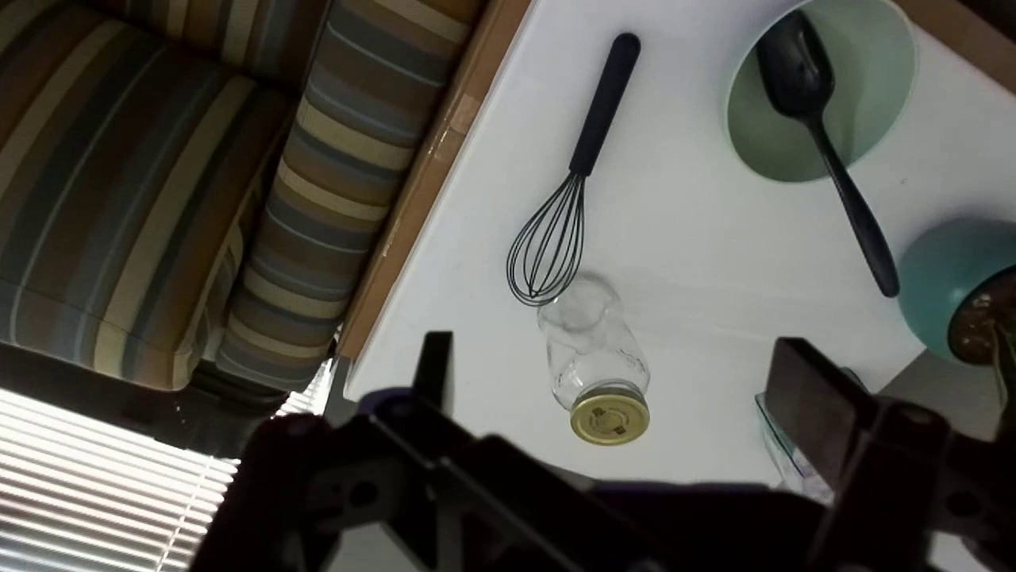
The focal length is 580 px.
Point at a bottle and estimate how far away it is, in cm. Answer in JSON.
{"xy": [594, 354], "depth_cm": 50.3}
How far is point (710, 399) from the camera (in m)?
0.737
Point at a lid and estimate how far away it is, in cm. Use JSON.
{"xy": [608, 410], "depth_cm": 48.3}
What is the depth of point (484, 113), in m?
0.528
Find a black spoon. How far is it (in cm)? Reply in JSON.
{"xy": [795, 66], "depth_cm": 48.6}
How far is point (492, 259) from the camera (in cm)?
61.0
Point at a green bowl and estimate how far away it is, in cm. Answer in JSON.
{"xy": [961, 253], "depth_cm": 56.6}
